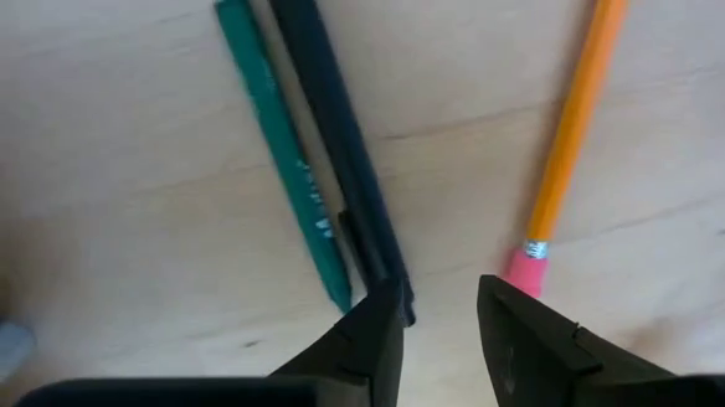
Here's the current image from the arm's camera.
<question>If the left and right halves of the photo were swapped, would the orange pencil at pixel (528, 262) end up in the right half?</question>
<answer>no</answer>
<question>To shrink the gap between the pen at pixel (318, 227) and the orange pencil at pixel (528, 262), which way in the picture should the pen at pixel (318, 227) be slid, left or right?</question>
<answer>right</answer>
